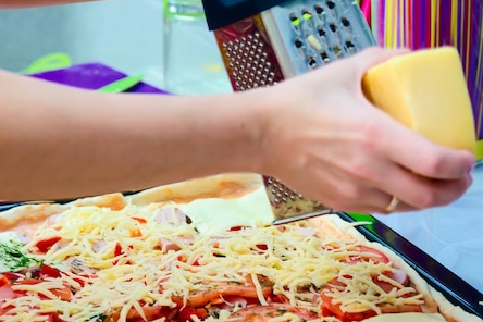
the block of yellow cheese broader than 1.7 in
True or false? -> true
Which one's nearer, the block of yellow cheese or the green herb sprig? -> the block of yellow cheese
